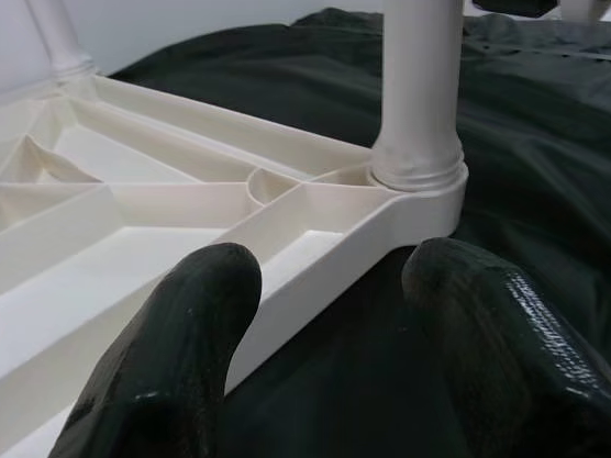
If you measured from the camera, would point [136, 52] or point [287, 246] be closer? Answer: point [287, 246]
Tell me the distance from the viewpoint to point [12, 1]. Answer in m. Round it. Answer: 0.45 metres
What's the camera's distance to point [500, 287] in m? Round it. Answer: 0.07 metres
